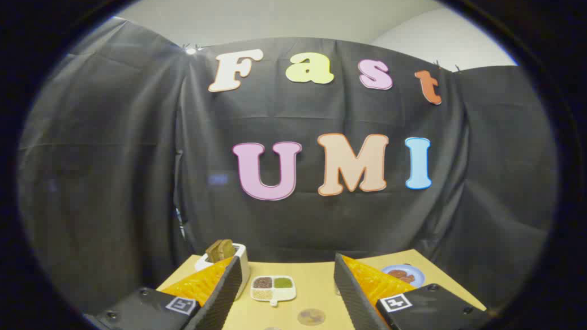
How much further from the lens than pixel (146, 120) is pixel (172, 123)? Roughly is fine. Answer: 158 mm.
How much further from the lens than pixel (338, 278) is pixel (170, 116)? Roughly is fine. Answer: 649 mm.
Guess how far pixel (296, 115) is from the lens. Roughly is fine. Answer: 849 mm.
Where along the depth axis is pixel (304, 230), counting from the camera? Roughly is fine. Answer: 825 mm.
